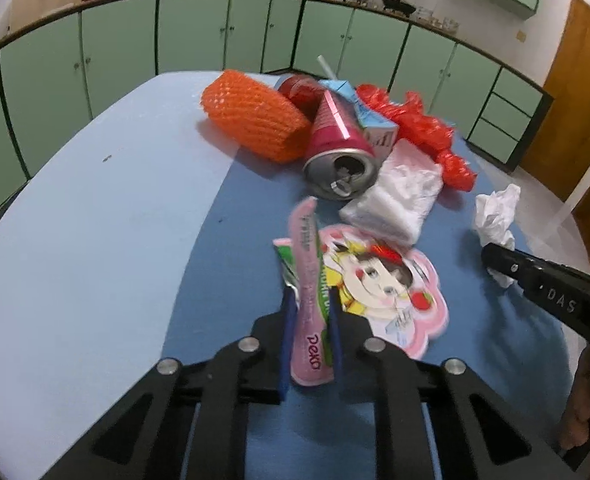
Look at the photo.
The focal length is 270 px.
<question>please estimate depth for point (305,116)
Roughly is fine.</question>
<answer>0.20 m</answer>
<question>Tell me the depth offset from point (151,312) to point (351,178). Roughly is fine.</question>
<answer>0.05 m</answer>
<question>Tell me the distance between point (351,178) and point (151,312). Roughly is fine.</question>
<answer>0.15 m</answer>
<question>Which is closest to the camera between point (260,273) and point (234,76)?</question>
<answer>point (260,273)</answer>
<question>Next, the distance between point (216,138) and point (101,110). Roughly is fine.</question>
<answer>1.32 m</answer>
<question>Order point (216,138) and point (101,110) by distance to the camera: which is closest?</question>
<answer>point (216,138)</answer>
